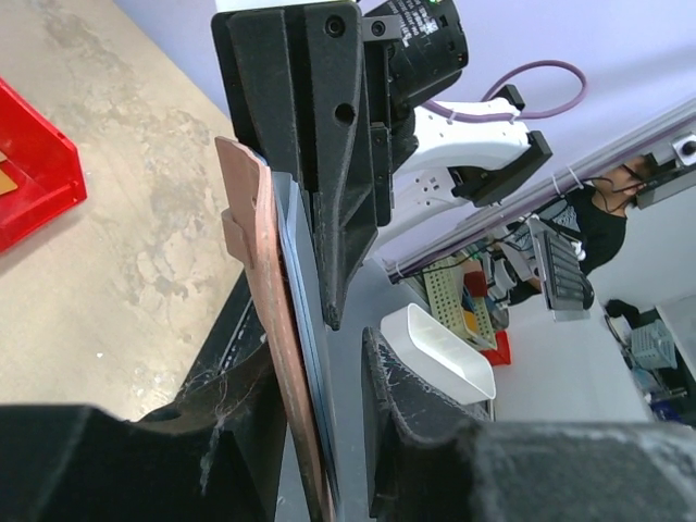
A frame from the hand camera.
Which one is less deep in the scene, the spot at <91, 121> or the red bin located at <33, 163>? In the depth comparison of the spot at <91, 121> and the red bin located at <33, 163>, the closer one is the red bin located at <33, 163>.
Looking at this photo, is the spot at <293, 276> or the spot at <17, 297> farther from where the picture was taken? Depth comparison of the spot at <293, 276> and the spot at <17, 297>: the farther is the spot at <17, 297>.
Depth estimate for the spot at <344, 287>, please. The range from the camera to the spot at <344, 287> is 16.1 cm.
I need to know: is the spot at <164, 103> nearer the camera than the spot at <40, 332> is? No
Estimate, in the real 3D scene, the distance from the red bin located at <33, 163> to the spot at <164, 103>. The estimated distance from the spot at <164, 103> to the red bin located at <33, 163> is 28.6 cm.
